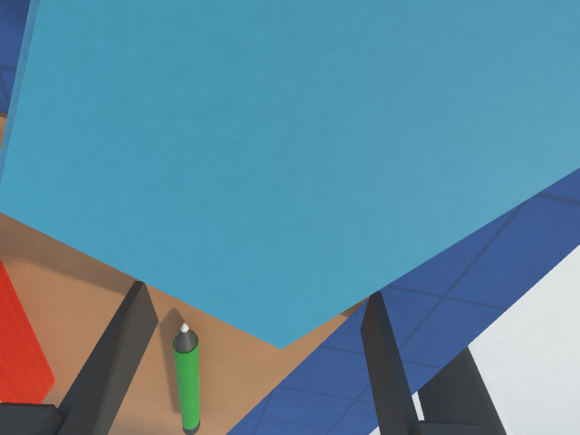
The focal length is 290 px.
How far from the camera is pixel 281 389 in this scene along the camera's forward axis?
16.3 centimetres

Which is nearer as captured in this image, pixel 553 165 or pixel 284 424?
pixel 553 165

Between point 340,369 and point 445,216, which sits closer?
point 445,216

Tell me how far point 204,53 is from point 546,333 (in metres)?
1.81

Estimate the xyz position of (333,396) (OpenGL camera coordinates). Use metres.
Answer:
(0.024, -0.100, -0.164)

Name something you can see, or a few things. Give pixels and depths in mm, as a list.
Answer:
- pen (188, 378): 136 mm
- block (285, 140): 23 mm

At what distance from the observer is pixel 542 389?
160.7 centimetres

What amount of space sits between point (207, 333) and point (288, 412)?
93 mm

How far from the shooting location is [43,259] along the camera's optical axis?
0.11m

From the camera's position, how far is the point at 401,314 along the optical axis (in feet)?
0.38

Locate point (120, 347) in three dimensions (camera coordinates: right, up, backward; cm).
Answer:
(-5.1, -3.9, -8.9)

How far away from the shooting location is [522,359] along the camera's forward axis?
1.45 m

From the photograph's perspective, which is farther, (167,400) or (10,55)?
(167,400)

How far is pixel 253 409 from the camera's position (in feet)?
0.60

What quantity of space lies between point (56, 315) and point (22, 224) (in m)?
0.05

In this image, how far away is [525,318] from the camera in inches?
49.65

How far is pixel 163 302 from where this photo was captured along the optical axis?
0.12m

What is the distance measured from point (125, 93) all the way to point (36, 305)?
0.15 metres
